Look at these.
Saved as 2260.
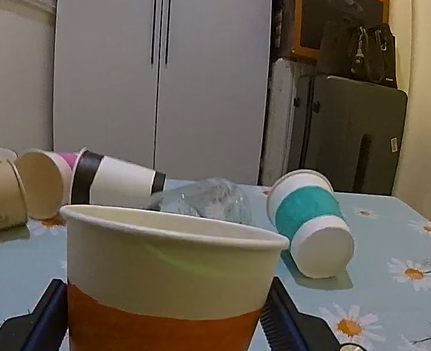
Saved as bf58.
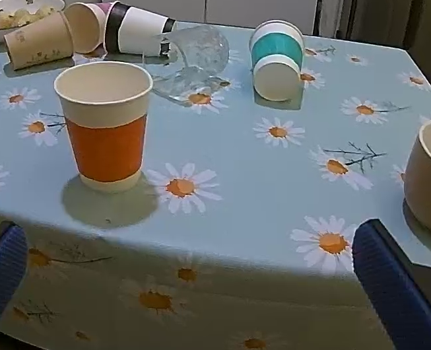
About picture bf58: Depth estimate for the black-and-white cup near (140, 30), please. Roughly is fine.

52 cm

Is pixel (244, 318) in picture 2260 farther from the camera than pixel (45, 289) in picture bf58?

nope

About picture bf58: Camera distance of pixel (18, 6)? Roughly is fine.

67 cm

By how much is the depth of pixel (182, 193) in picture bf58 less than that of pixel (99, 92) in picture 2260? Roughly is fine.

120 cm

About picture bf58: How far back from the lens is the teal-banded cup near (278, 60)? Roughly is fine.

44 cm

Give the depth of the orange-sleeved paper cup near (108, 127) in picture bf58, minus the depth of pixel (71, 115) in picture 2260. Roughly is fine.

-127 cm

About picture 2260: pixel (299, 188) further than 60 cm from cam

nope

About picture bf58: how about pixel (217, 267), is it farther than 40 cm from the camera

nope

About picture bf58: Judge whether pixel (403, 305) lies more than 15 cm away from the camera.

nope

